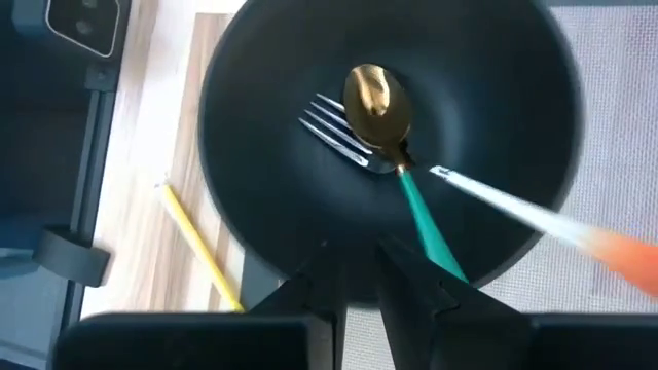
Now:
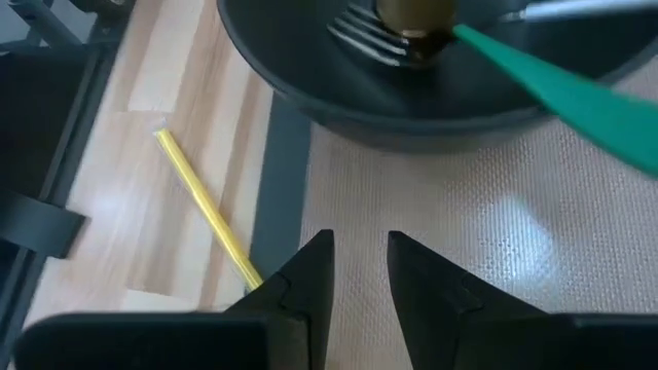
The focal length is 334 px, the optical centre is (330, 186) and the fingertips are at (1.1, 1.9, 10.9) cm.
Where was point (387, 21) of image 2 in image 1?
[350, 128]
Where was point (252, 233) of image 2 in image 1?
[241, 281]
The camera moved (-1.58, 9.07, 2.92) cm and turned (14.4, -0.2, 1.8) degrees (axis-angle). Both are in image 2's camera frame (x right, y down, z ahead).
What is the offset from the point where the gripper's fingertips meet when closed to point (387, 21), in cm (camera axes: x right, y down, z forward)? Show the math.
Same point in image 1: (350, 128)
Lens distortion: small
Corrected for the turn = (350, 128) rotated by (-14.4, 0.2, -1.8) degrees = (350, 212)
Parallax in y = 212 − 21 = 191 px
Pixels from centre = 212 − 186 = 26 px
Depth = (focal length × move down − pixels from centre × move ahead) ÷ parallax = (334 × 9.07 − 26 × 2.92) ÷ 191 = (3029.38 − 75.92) ÷ 191 = 2953.46 ÷ 191 = 15.5 cm
Right of the camera = (x − centre x) × depth ÷ focal length = (387 − 330) × 15.5 ÷ 334 = 2.6 cm
Down from the camera = (y − centre y) × depth ÷ focal length = (21 − 186) × 15.5 ÷ 334 = -7.7 cm
From the fingertips = (right, down, depth) − fingertips = (2.6, -7.7, 15.5) − (1.1, 1.9, 10.9) = (1.5, -9.6, 4.6) cm
Between the fingers? no
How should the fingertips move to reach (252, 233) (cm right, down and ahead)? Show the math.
Same point in image 1: (241, 281)
Lens distortion: small
Corrected for the turn = (241, 281) rotated by (-14.4, 0.2, -1.8) degrees = (237, 384)
Parallax in y = 384 − 233 = 151 px
Pixels from centre = 384 − 186 = 198 px
Depth = (focal length × move down − pixels from centre × move ahead) ÷ parallax = (334 × 9.07 − 198 × 2.92) ÷ 151 = (3029.38 − 578.16) ÷ 151 = 2451.22 ÷ 151 = 16.2 cm
Right of the camera = (x − centre x) × depth ÷ focal length = (252 − 330) × 16.2 ÷ 334 = -3.8 cm
Down from the camera = (y − centre y) × depth ÷ focal length = (233 − 186) × 16.2 ÷ 334 = 2.3 cm
From the fingertips = (right, down, depth) − fingertips = (-3.8, 2.3, 16.2) − (1.1, 1.9, 10.9) = (-4.9, 0.4, 5.3) cm
Between the fingers? no
